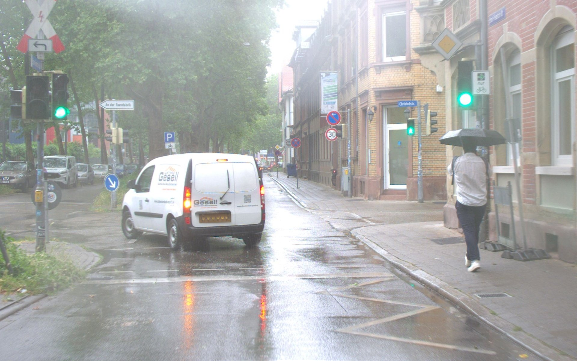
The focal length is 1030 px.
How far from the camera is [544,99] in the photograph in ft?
50.4

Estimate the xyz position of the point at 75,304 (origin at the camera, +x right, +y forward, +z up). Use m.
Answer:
(-2.42, 11.79, -1.45)

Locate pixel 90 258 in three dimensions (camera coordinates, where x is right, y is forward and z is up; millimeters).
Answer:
(-3352, 17630, -1381)

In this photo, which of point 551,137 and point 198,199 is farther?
point 198,199

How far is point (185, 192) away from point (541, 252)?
698cm

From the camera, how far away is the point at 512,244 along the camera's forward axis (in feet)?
51.4

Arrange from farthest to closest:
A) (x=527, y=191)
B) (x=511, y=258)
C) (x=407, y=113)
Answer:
(x=407, y=113) → (x=527, y=191) → (x=511, y=258)

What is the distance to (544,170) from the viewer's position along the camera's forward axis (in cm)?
1543

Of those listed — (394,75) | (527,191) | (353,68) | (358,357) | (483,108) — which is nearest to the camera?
(358,357)

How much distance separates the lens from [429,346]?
8.80 m

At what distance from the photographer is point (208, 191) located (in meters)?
18.7

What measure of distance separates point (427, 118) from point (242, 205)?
1748 centimetres

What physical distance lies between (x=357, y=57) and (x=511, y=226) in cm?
2949

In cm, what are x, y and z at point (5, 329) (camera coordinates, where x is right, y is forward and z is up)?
(-268, 982, -145)

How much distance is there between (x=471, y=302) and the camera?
11135 millimetres

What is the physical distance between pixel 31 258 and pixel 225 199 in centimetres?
579

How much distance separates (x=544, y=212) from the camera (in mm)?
15475

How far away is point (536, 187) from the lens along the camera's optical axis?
1594 centimetres

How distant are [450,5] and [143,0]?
21107 millimetres

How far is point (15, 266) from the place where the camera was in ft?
42.5

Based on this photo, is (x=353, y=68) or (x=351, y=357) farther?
(x=353, y=68)

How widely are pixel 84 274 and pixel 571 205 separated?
695 centimetres

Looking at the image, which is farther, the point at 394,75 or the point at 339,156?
the point at 339,156
